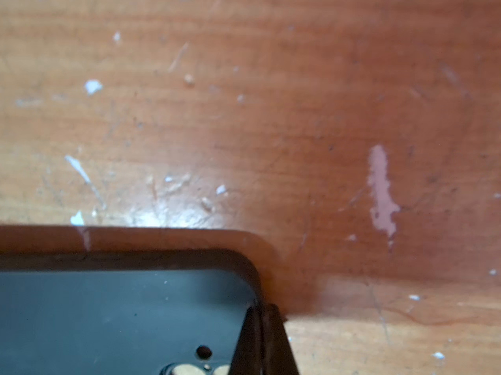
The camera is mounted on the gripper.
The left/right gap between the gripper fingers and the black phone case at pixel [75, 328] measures 70 mm left.
